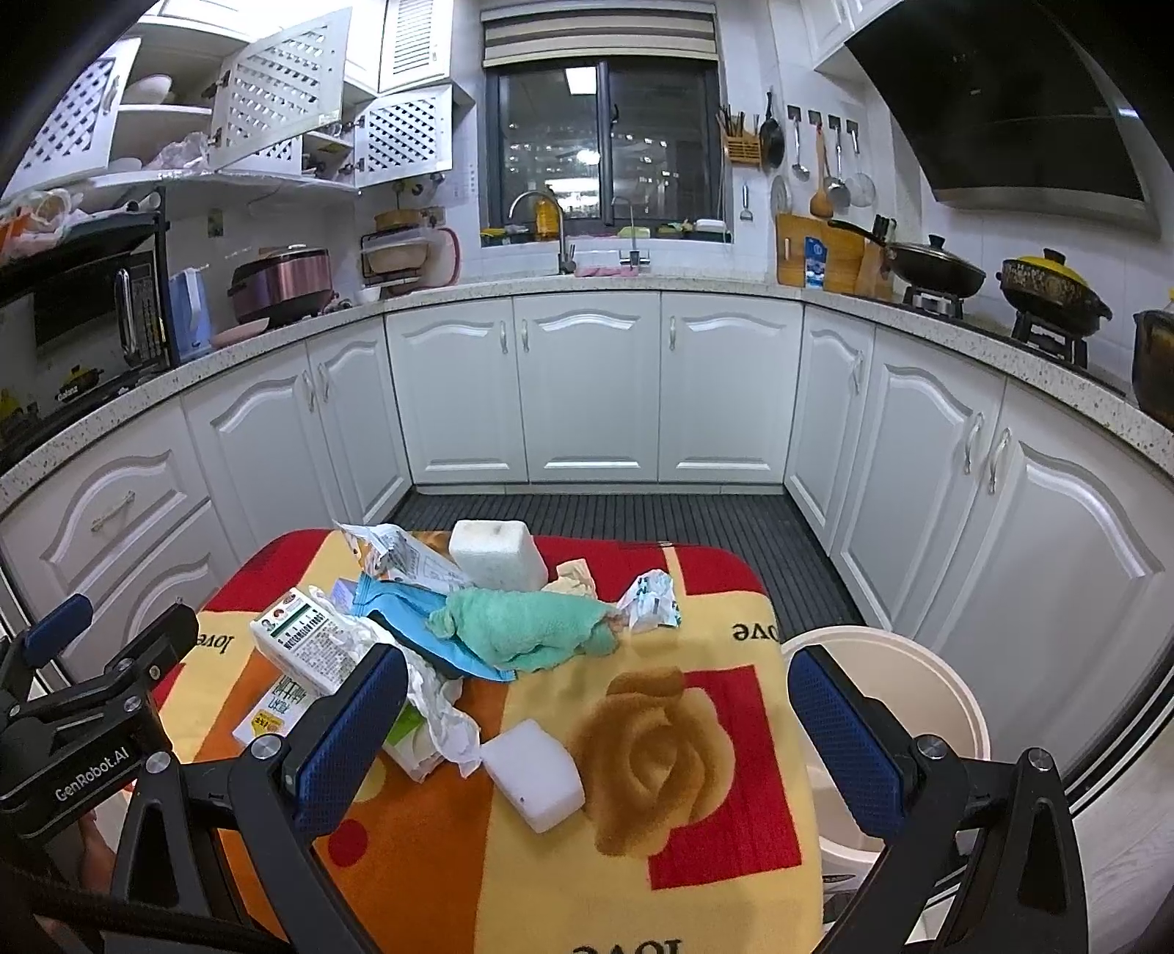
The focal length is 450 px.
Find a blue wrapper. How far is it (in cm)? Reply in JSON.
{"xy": [389, 599], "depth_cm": 28.5}
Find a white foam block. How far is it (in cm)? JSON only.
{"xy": [533, 782], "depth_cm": 21.0}
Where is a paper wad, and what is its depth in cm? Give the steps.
Pixel: (650, 599)
Edges: (639, 575), (652, 629)
Size in the image = sqrt((652 - 639)**2 + (629 - 575)**2) = 56 px
Actual size ~ 4.4 cm
Distance = focal length * actual size / size in the image = 450 * 4.4 / 56 = 35.4 cm
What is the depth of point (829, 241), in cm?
124.3
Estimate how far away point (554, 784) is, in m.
0.210
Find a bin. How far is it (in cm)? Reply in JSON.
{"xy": [947, 705], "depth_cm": 33.4}
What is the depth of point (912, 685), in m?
0.382
